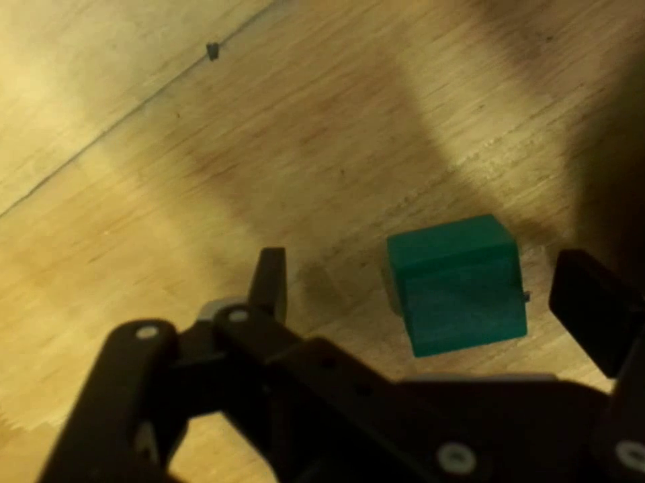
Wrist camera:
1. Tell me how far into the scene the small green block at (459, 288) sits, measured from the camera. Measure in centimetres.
15.4 cm or so.
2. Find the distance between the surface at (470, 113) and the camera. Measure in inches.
Roughly 6.5 in.
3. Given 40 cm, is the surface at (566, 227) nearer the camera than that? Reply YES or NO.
YES
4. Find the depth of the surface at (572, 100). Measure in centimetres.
16.3 cm from the camera.
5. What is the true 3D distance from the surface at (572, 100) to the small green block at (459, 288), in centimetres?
Looks like 7.4 cm.
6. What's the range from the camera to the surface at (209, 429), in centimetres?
The camera is 21.9 cm from the surface at (209, 429).
